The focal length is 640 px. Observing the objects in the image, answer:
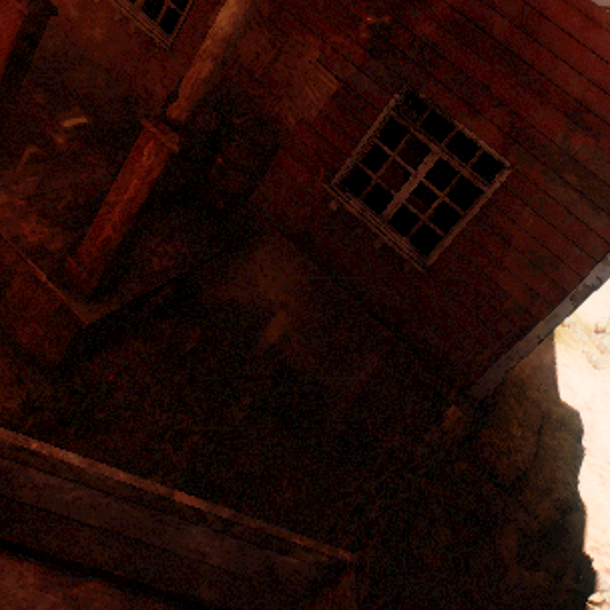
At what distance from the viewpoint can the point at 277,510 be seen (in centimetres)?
639

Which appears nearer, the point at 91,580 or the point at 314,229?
the point at 91,580

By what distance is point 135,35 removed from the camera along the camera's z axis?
749cm

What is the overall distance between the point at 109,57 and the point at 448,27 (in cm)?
438

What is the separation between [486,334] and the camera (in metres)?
6.97

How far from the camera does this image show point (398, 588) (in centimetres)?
650

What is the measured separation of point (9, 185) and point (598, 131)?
540cm

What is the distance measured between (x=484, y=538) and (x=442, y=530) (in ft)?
2.84

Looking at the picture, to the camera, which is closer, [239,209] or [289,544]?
[289,544]

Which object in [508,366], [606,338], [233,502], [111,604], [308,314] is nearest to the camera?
[111,604]

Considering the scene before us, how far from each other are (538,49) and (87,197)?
4.53 metres

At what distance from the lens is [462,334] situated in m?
7.10

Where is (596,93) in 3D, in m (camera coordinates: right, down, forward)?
(2.69, -1.96, 5.56)

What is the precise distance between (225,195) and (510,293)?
10.5 ft

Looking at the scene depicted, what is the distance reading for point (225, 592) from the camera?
437 centimetres

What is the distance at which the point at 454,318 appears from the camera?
23.1 feet

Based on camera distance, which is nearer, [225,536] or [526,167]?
[225,536]

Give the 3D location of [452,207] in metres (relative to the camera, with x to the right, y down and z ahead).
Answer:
(1.59, -1.08, 6.76)

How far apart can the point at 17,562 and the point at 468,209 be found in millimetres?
4815

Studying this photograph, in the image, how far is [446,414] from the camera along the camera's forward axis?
7.99 m

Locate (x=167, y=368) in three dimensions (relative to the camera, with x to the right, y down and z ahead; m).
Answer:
(-1.30, 0.52, 6.41)

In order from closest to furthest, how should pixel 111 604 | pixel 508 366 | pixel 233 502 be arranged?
pixel 111 604
pixel 233 502
pixel 508 366

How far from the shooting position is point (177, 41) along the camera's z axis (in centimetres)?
728
